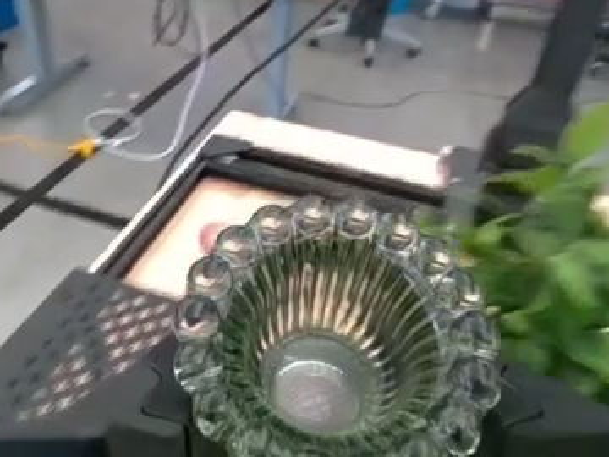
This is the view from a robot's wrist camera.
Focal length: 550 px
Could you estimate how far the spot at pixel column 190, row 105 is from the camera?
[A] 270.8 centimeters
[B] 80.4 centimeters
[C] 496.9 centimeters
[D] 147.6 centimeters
A
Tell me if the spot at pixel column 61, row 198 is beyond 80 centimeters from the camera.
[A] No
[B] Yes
B
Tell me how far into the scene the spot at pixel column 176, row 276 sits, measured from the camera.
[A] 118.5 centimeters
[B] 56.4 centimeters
B
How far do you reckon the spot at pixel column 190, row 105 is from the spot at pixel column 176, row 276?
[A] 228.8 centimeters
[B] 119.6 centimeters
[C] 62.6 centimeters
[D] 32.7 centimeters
A
